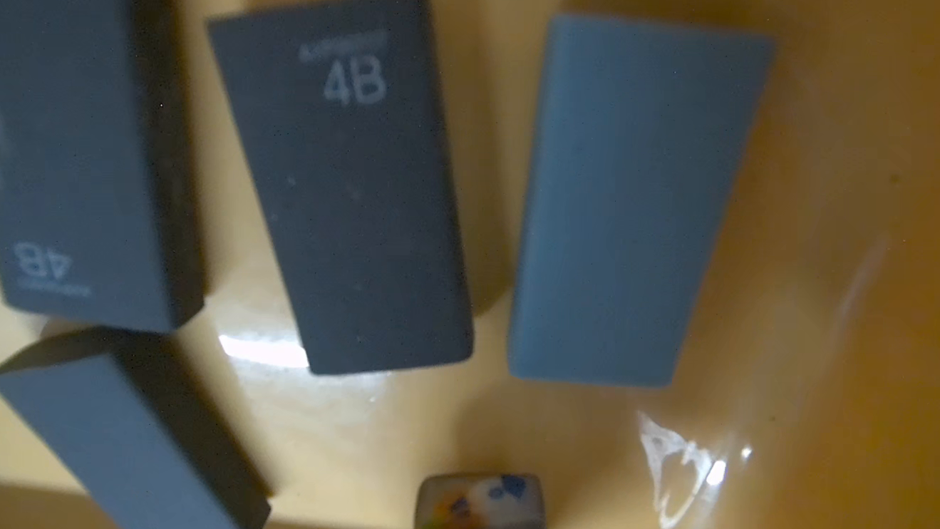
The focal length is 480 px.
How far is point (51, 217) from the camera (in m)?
0.061
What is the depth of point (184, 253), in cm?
6.8
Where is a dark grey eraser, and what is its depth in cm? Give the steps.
Pixel: (651, 92)
Opposite edges: (616, 384), (662, 24)
Size in pixels = √((662 − 616)² + (384 − 24)²) = 363 px
Physical size ≈ 4.3 cm
Depth = focal length × physical size ÷ size in pixels = 480 × 4.3 ÷ 363 = 5.7 cm
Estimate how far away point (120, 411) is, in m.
0.074
